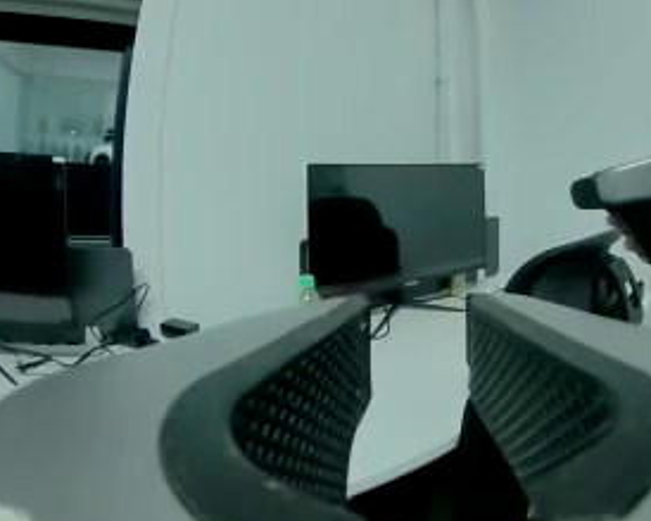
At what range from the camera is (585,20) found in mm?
832

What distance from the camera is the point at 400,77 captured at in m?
1.186

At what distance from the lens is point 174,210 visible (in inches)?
40.37

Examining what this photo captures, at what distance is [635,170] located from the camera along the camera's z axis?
0.166 metres

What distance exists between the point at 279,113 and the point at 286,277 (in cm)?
51.0

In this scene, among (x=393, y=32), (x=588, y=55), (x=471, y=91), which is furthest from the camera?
(x=471, y=91)

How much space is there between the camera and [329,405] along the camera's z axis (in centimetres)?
12.2

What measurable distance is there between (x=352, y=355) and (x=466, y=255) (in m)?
1.113

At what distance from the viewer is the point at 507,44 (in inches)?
45.14

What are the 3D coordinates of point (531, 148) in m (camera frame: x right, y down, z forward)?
(0.784, -0.396, 1.180)

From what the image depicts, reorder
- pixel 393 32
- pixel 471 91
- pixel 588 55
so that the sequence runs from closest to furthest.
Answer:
pixel 588 55 < pixel 393 32 < pixel 471 91

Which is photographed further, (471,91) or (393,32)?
(471,91)

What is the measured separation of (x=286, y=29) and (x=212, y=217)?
626mm

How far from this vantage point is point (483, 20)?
1165mm

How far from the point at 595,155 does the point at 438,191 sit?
0.588 meters

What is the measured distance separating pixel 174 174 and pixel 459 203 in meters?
0.859

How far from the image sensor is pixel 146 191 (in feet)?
3.192

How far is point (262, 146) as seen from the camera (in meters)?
1.072

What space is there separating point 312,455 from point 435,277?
1.062 metres

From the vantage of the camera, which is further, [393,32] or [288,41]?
[393,32]

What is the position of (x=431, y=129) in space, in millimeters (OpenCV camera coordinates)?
(400, -496, 1283)

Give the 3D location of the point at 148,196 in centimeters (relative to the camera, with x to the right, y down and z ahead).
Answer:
(-48.5, -14.8, 97.9)
